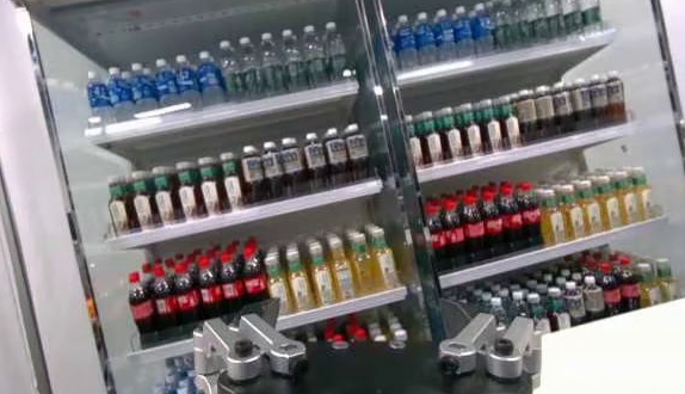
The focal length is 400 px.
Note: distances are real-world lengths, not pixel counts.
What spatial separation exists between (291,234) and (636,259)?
4.274 ft

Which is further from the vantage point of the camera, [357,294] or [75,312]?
[75,312]

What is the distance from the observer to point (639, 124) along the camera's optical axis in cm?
144.0

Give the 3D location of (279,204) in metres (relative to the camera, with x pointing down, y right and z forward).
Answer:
(0.025, -0.198, 1.243)

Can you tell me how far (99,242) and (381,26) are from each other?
3.584ft

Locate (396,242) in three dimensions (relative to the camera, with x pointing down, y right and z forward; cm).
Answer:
(15.1, 17.8, 129.5)

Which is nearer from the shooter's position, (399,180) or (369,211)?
(399,180)

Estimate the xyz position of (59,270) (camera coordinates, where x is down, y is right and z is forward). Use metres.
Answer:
(0.339, -1.312, 1.777)

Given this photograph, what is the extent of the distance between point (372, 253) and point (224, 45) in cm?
85.8

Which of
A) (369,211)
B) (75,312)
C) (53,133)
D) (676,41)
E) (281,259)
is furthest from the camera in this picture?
(676,41)

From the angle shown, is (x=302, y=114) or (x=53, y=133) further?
(x=302, y=114)

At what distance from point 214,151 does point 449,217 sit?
36.62 inches

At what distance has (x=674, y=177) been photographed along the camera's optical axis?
137.8cm

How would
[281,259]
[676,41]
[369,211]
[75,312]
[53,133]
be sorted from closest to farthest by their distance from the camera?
[53,133]
[281,259]
[369,211]
[75,312]
[676,41]

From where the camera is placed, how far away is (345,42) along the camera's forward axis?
1374 millimetres

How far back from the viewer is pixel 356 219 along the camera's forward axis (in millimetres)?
1554

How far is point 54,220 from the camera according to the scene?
1789mm

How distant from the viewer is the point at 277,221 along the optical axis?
152.5 centimetres

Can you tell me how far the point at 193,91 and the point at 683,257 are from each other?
70.94 inches

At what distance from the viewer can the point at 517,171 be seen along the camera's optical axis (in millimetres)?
1718

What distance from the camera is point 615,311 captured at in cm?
137.8

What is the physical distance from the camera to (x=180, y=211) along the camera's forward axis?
1273mm

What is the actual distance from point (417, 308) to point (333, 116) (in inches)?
30.94
